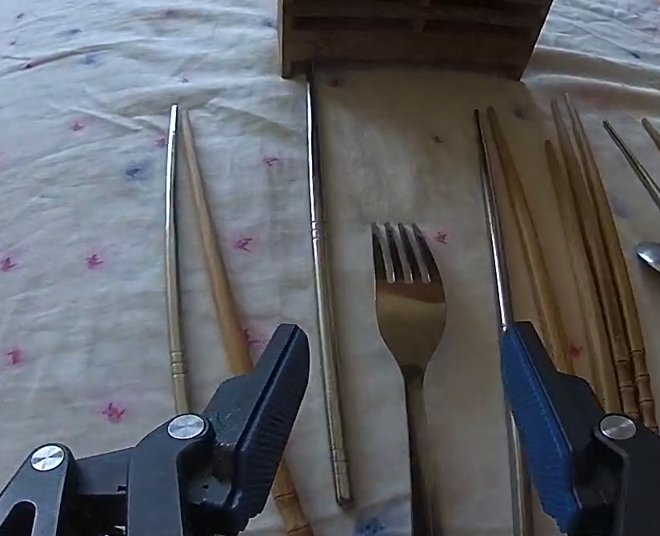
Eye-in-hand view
- Tell me the distance from the viewpoint to the slim round metal chopstick seen at (325, 292).
- 17.0 cm
- Please report the distance between the lens and the spot at (446, 138).
- 22.1 cm
- please estimate depth for the spot at (198, 222)
- 18.2 cm
- Please tell me the depth of the steel fork seen at (417, 404) as seen from the camera.
- 15.1 cm
